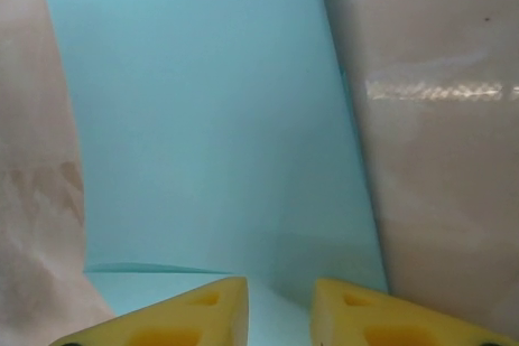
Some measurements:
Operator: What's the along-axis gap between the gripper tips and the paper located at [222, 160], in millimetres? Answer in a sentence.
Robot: In the gripper's forward direction, the gap from the tips to the paper located at [222, 160] measures 22 millimeters.
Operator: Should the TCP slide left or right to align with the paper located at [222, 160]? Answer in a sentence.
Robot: To bring the tool in line with the paper located at [222, 160], nudge it left.
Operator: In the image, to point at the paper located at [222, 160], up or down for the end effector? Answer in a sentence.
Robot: Seen from the hand camera, aiming at the paper located at [222, 160] calls for a shift up.
